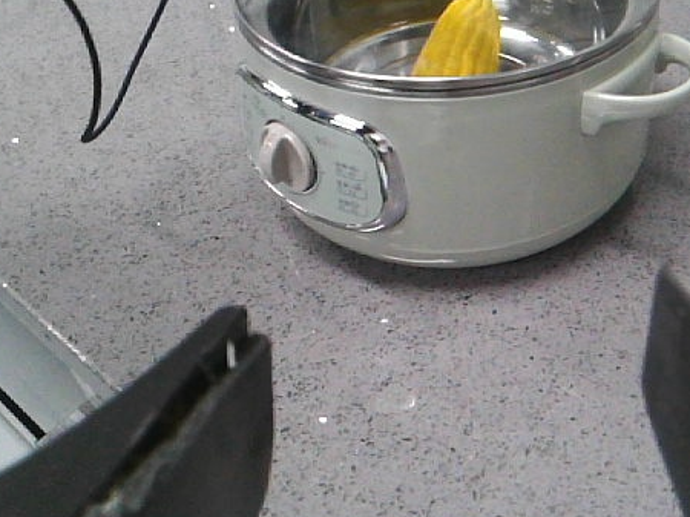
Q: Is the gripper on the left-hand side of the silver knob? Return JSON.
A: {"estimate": false}
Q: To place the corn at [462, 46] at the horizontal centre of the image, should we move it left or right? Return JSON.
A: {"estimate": "left"}
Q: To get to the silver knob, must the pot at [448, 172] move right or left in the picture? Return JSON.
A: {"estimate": "left"}
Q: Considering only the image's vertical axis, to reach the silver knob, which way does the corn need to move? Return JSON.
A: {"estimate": "down"}
